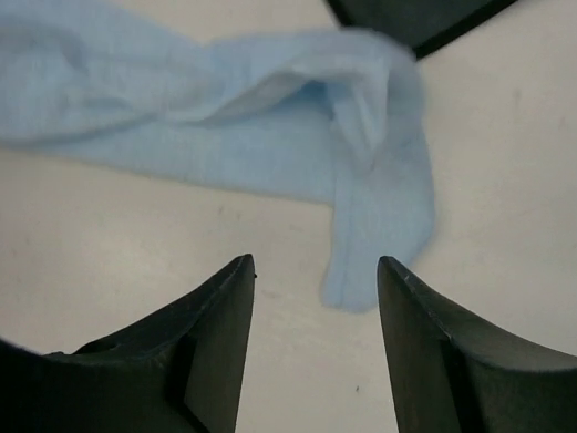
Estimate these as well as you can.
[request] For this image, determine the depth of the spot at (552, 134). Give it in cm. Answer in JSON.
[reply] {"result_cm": 33.2}
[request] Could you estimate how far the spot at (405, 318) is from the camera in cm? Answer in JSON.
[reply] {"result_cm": 9.8}
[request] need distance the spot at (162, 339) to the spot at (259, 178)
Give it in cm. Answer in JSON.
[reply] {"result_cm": 29.0}
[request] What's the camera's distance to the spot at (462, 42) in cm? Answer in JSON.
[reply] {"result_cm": 33.7}
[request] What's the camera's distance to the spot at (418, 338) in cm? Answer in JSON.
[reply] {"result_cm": 8.7}
